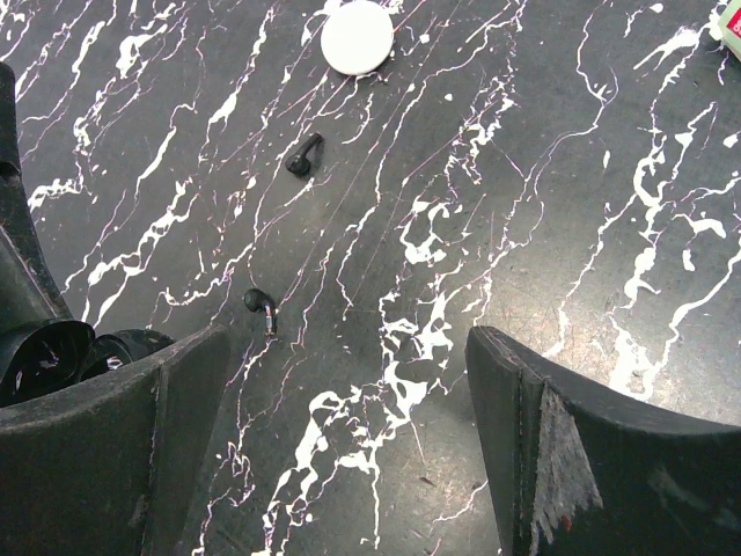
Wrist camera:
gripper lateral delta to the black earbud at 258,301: Left 0.06 meters
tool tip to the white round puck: 0.24 meters
